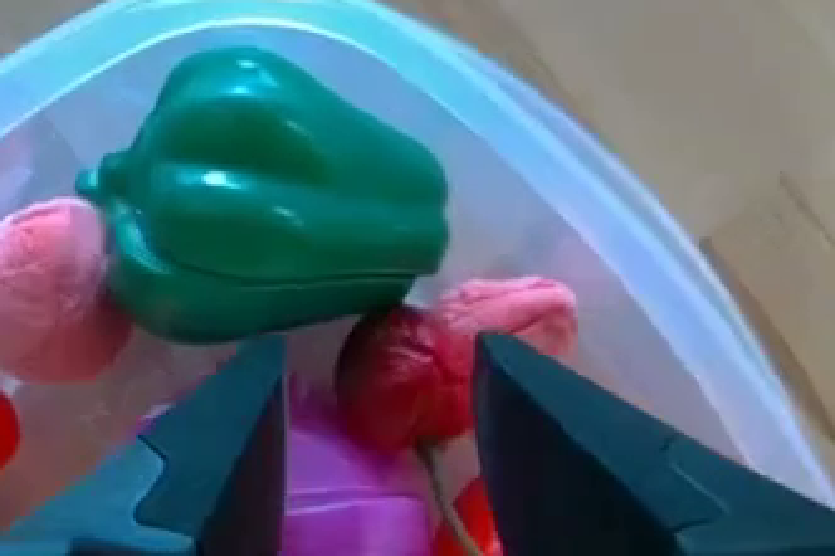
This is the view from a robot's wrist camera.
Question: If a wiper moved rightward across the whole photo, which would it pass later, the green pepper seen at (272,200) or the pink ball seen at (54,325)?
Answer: The green pepper.

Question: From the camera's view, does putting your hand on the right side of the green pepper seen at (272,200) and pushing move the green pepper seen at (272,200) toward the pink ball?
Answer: Yes.

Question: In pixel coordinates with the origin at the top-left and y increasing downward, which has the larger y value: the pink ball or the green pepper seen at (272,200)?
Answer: The pink ball.

